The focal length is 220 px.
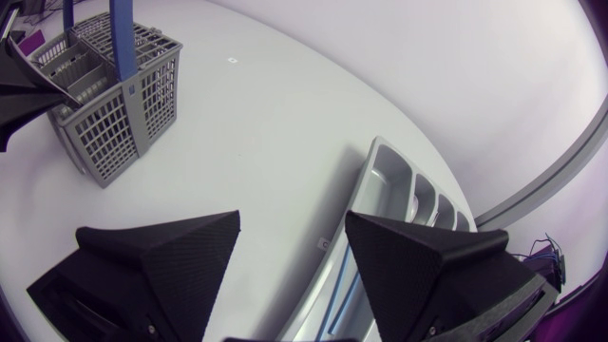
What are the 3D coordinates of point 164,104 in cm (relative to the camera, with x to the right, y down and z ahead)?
(-15.3, -6.6, 21.4)

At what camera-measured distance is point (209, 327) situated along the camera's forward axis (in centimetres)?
15.1

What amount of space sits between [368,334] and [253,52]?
21.22 inches

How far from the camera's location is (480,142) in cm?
51.5

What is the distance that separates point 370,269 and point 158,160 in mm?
254

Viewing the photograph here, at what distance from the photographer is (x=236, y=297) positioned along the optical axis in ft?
0.59

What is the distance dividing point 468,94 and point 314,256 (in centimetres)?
60.8

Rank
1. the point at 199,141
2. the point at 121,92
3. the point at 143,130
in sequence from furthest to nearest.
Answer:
the point at 199,141
the point at 143,130
the point at 121,92

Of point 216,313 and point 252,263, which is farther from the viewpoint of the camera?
point 252,263

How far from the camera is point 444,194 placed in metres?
0.32

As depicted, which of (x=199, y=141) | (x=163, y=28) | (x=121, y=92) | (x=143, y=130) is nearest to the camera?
(x=121, y=92)

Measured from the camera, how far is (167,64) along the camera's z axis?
0.18m

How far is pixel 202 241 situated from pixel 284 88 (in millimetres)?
372

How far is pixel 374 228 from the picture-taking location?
7.8 cm

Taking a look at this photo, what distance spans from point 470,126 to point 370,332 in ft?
2.13

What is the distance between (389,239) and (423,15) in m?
0.59

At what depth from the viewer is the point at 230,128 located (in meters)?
0.30

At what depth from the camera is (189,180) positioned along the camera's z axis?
233mm

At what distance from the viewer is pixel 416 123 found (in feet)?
1.96

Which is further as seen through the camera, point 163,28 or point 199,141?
point 163,28

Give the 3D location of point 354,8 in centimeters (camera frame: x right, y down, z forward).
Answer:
(16.0, -40.9, 46.0)

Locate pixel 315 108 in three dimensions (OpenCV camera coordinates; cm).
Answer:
(4.0, -9.8, 40.4)

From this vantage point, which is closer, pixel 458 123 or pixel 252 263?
pixel 252 263
